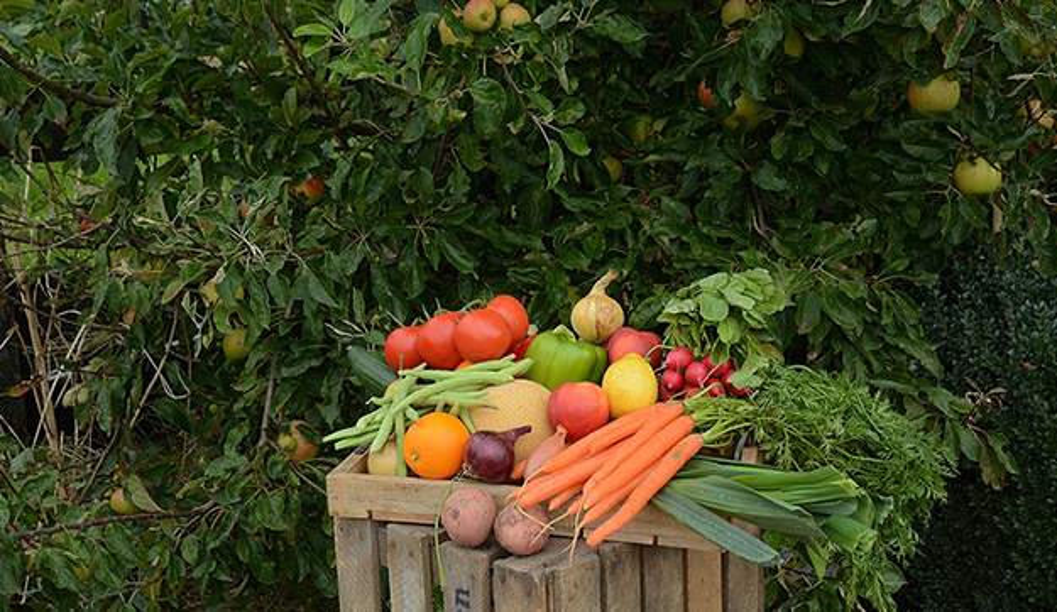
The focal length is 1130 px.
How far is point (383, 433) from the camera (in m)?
2.13
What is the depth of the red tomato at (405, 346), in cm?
239.1
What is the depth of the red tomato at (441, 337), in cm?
234.6
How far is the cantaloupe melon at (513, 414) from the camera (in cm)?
218.4
